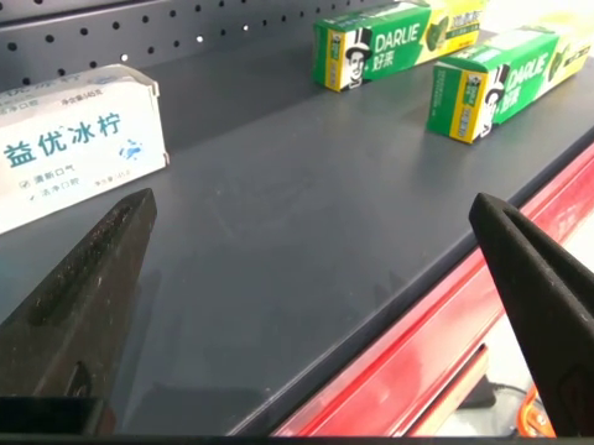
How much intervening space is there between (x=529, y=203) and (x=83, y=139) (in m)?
0.255

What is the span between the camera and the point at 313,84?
341 mm

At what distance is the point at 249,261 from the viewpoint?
0.204m

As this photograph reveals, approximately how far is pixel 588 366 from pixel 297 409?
10.8 cm

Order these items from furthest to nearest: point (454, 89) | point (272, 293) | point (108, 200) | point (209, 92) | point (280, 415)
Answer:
point (209, 92), point (454, 89), point (108, 200), point (272, 293), point (280, 415)

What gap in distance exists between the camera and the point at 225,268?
7.88 inches

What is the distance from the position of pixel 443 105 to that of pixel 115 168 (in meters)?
0.216

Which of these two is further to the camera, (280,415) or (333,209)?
(333,209)

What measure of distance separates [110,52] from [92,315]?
31.1 cm

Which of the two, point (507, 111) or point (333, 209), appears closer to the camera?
point (333, 209)

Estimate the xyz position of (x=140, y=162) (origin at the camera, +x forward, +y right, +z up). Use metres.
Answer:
(0.236, -0.092, 0.035)

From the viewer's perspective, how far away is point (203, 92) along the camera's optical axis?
0.320 m

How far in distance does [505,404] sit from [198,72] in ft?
3.564

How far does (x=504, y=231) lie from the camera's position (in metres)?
0.112

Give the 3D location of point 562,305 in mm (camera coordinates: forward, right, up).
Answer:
(87, 56, -18)

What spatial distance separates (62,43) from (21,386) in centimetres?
31.5

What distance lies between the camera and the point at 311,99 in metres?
0.322

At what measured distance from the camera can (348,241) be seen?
0.712 feet

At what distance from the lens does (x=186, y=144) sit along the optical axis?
0.270 meters

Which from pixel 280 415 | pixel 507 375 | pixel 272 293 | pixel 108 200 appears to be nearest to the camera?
pixel 280 415

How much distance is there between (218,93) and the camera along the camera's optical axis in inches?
12.58

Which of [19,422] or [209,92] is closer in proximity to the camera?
[19,422]

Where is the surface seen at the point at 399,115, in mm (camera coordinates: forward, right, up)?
(311, 77, 81)
